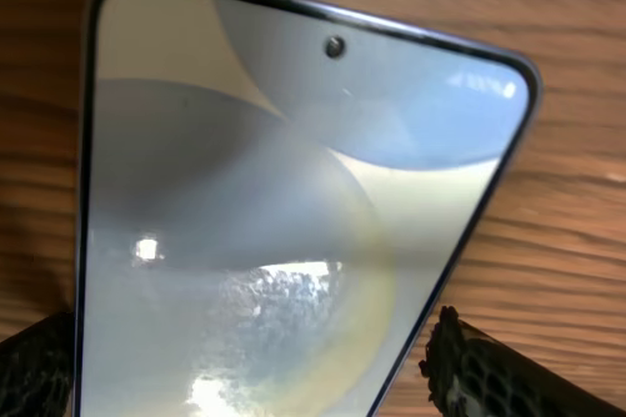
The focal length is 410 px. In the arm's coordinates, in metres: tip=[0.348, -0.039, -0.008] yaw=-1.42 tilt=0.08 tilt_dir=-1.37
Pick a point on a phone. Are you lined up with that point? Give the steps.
Phone: pixel (284, 205)
Where the gripper would land: (255, 336)
Gap right in the picture ≈ 0.006 m
Gap up in the picture ≈ 0.034 m
Picture right, in the arm's axes = (cos(yaw), sin(yaw)) = (cos(-1.42), sin(-1.42)) = (0.150, -0.989)
Picture up, in the arm's axes = (-sin(yaw), cos(yaw)) = (0.989, 0.150)
Move = gap right × picture right + gap up × picture up = 0.006 × (0.150, -0.989) + 0.034 × (0.989, 0.150) = (0.035, -0.001) m
Target = tip + move = (0.348, -0.039) + (0.035, -0.001) = (0.383, -0.040) m
Length of the move = √(0.035² + (-0.001)²) = 0.035 m
Lined up (within 0.02 m)? 0.035 ≥ 0.02, so no
